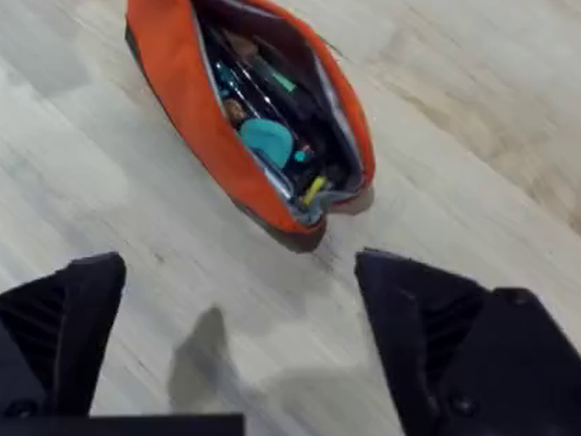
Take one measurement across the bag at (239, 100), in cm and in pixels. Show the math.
True size ≈ 10.4 cm
Edge pixels: (186, 142), (321, 38)
Apparent size = sqrt((321 - 186)^2 + (142 - 38)^2) = 170 px
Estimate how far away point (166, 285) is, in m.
0.372
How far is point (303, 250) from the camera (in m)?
0.368
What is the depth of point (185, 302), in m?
0.368
